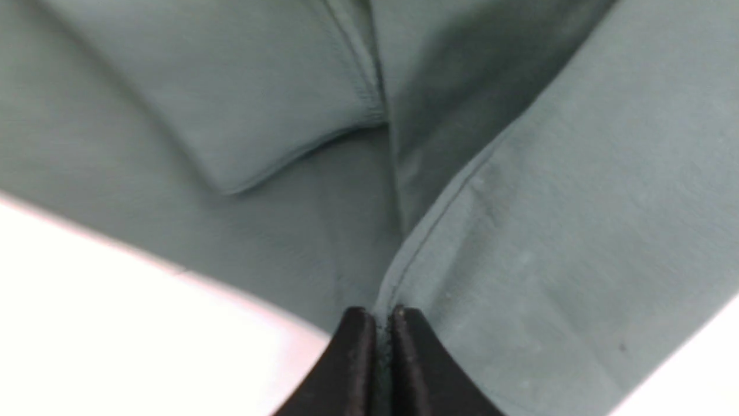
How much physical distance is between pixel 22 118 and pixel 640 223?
183mm

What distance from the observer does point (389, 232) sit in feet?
0.570

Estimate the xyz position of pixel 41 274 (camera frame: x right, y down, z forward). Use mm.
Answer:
(-106, 22, 171)

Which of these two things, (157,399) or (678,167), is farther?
(157,399)

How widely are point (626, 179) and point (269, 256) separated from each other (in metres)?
0.114

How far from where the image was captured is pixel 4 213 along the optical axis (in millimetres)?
160

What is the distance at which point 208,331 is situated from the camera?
0.183 meters

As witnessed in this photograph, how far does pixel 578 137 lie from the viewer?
16.6 cm

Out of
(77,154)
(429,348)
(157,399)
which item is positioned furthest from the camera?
(157,399)

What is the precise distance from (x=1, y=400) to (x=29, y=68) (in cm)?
12.2

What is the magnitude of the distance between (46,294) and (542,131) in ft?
0.553

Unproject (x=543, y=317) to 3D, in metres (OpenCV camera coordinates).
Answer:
(0.055, 0.035, 0.168)

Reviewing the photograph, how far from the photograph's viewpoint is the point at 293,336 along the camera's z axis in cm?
18.2

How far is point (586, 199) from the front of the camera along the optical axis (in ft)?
0.544

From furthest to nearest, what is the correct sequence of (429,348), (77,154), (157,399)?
(157,399), (77,154), (429,348)

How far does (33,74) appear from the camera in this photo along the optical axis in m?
0.145

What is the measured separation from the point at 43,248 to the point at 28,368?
0.162 ft

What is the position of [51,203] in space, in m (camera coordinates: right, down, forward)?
(-0.093, -0.001, 0.156)

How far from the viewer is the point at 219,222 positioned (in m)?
0.164

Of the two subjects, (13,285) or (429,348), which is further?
(13,285)

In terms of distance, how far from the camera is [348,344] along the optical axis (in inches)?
3.77

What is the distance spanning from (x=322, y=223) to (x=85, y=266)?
0.251 ft
